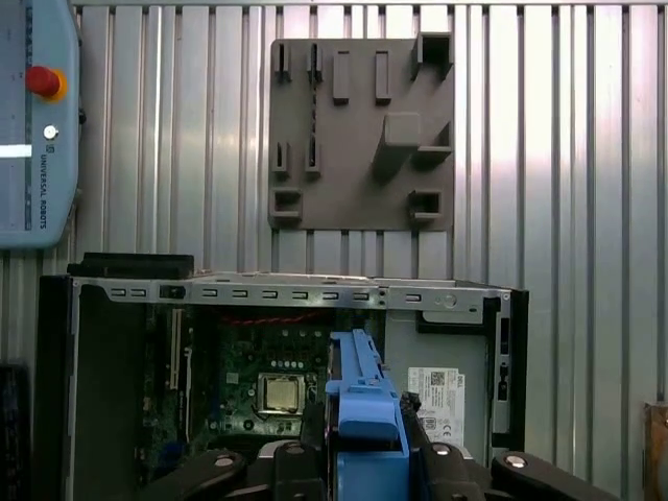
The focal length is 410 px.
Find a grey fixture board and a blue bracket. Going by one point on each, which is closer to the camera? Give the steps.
Grey fixture board: at (362, 110), depth ≈ 45.8 cm
Blue bracket: at (372, 474), depth ≈ 11.9 cm
Compare the depths: 11.9 < 45.8
Closer: blue bracket
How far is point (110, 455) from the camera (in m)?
0.375
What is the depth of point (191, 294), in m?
0.301
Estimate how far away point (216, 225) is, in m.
0.471
